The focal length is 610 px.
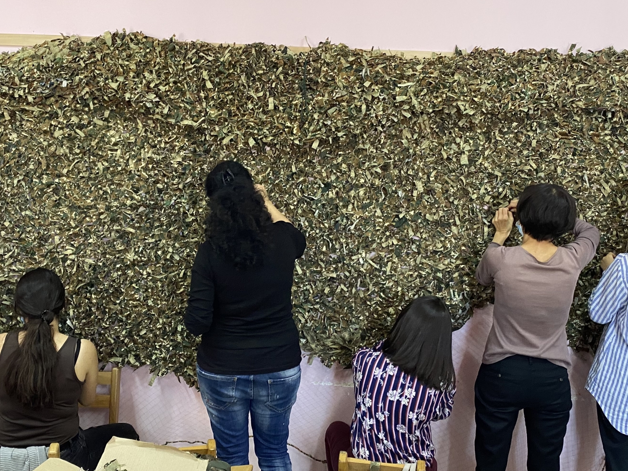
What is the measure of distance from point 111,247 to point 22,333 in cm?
50

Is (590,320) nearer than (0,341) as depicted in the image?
No

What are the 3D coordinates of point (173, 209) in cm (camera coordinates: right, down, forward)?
(-55, -10, 238)

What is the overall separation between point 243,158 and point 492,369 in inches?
48.3

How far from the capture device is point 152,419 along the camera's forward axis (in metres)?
2.61

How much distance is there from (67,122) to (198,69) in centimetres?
56

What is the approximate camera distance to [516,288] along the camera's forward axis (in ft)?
7.40

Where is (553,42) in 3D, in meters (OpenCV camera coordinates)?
(0.91, -0.74, 2.40)

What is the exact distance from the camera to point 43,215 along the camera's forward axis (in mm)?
2379

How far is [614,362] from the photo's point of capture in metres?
2.35

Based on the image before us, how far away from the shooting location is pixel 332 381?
2599mm

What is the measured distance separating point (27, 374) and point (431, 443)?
4.84 feet

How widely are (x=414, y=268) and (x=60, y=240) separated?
142 cm

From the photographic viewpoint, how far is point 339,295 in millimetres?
2477

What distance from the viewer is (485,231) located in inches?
96.4

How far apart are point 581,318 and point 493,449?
2.08 feet

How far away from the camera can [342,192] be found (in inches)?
94.6

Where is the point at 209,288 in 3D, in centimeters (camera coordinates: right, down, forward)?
(-34, 17, 199)

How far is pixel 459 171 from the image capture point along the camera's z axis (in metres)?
2.41
